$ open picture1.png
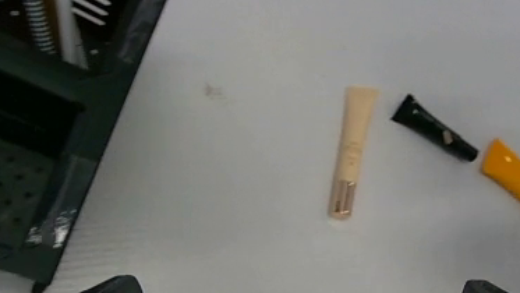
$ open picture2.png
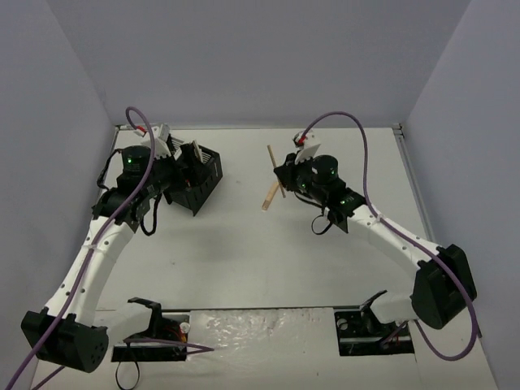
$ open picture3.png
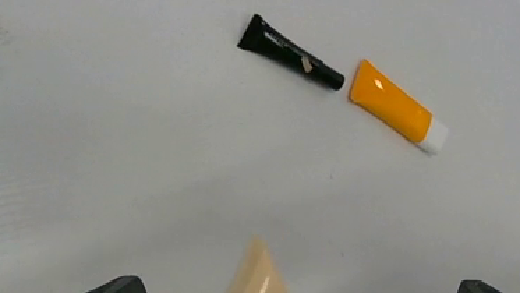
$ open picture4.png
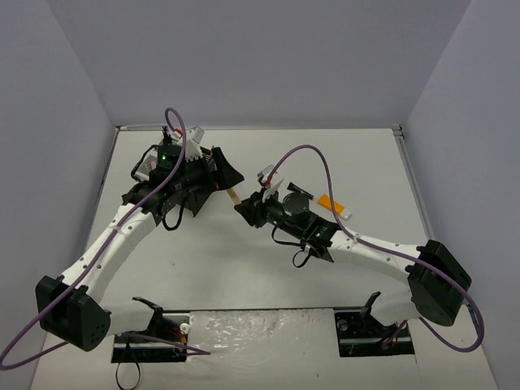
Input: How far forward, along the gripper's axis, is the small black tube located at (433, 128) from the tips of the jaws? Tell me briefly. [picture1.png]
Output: Looks like 32.0 centimeters.
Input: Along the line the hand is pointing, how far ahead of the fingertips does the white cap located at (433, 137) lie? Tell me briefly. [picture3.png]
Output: Close to 33.0 centimeters.
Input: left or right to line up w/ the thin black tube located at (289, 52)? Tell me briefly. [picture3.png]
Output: Left, I think.
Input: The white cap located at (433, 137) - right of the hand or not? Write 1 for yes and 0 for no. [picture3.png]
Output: 1
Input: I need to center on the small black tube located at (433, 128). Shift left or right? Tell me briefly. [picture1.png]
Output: The answer is right.
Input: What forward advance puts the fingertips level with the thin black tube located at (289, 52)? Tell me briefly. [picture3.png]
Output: 30.3 centimeters.
